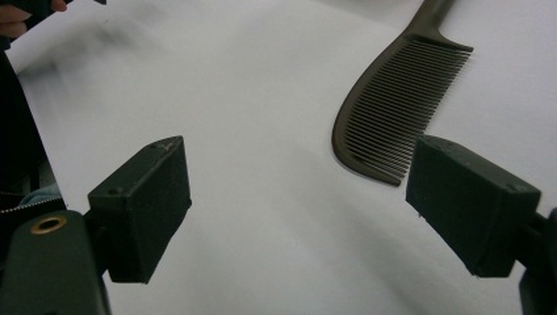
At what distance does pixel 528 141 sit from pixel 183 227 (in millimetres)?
193

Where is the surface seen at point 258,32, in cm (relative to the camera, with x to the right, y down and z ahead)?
(-1.8, -11.6, 26.5)

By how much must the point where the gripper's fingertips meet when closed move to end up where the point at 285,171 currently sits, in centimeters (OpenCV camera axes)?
(-0.4, 0.2, 6.2)

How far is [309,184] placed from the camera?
165 millimetres

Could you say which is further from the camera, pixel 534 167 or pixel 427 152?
pixel 534 167

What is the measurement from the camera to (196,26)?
0.305 m

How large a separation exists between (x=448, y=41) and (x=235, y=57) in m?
0.165

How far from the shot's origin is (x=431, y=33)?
0.617 ft

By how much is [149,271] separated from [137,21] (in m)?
0.374

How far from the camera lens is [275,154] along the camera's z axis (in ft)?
0.602

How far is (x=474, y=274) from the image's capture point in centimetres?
7.5

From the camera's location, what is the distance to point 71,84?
318 millimetres

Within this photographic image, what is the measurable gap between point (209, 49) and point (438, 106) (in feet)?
0.677

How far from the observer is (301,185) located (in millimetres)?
166

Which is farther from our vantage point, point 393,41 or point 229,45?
point 229,45

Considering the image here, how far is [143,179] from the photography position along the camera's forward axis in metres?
0.072

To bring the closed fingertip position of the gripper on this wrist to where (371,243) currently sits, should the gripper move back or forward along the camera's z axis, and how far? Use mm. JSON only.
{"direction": "forward", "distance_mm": 25}

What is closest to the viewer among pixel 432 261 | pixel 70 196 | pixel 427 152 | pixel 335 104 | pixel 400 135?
pixel 427 152

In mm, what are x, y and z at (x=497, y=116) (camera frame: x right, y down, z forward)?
(119, -22, 153)

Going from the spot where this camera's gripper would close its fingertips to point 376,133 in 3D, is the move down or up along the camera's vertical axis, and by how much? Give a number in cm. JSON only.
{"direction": "up", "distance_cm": 2.1}

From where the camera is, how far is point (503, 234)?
69 millimetres

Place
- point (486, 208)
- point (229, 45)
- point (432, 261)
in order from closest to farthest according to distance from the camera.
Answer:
point (486, 208) → point (432, 261) → point (229, 45)

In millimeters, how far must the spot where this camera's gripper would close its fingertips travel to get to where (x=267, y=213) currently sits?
58

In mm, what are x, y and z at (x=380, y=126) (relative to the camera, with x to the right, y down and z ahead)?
(60, -18, 168)

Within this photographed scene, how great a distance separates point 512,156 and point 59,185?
0.310 metres

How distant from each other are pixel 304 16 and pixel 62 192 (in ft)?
0.827

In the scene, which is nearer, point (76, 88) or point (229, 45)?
point (229, 45)
